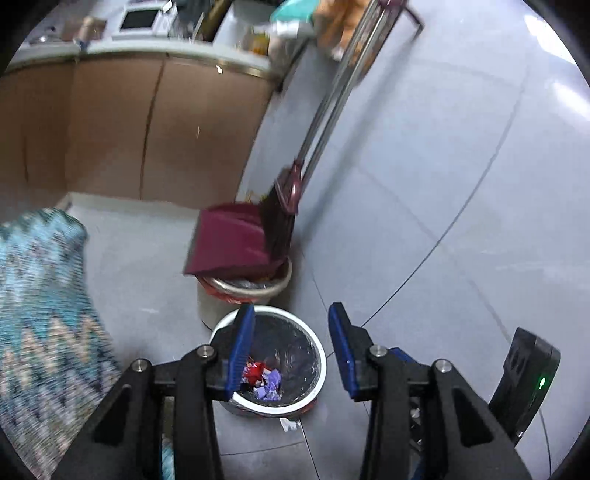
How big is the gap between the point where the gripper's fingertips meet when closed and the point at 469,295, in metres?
0.258

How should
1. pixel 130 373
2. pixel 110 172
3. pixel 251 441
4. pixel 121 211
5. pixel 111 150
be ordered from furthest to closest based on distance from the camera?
1. pixel 121 211
2. pixel 110 172
3. pixel 111 150
4. pixel 251 441
5. pixel 130 373

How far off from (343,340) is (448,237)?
0.918ft

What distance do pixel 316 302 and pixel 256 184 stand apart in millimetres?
455

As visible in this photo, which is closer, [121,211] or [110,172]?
[110,172]

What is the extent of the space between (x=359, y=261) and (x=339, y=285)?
0.079 metres

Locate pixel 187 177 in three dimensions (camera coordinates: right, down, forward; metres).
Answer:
(-0.449, -0.305, 0.870)

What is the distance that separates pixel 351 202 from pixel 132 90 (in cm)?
89.3

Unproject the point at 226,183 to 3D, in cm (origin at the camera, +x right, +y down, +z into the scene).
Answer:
(-29.0, -28.9, 94.5)

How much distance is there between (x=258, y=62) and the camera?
61.2 cm

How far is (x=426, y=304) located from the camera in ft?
0.962

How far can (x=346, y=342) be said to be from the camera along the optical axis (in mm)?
88

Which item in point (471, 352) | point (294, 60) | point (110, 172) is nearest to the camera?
point (471, 352)

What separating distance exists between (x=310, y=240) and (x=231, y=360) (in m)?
0.575

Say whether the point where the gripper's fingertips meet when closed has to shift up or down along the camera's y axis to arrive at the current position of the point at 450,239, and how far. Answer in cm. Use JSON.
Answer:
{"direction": "up", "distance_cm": 4.8}

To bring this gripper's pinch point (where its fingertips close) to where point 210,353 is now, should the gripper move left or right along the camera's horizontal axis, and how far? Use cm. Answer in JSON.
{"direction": "left", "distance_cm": 3.1}

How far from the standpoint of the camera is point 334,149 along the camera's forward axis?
0.573m

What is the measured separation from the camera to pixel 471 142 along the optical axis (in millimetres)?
230

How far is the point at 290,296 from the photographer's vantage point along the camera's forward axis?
70.9 centimetres

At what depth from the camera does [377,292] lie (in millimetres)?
392

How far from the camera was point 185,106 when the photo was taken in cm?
66.4

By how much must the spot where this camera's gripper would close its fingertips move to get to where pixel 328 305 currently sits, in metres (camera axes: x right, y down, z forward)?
(0.086, 0.101, 0.395)

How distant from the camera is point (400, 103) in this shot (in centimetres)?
35.8

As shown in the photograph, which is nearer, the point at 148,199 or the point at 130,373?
the point at 130,373

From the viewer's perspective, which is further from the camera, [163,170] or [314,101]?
[163,170]

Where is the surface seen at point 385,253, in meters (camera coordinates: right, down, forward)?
(0.169, 0.008, 0.388)

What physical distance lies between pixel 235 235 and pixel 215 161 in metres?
0.457
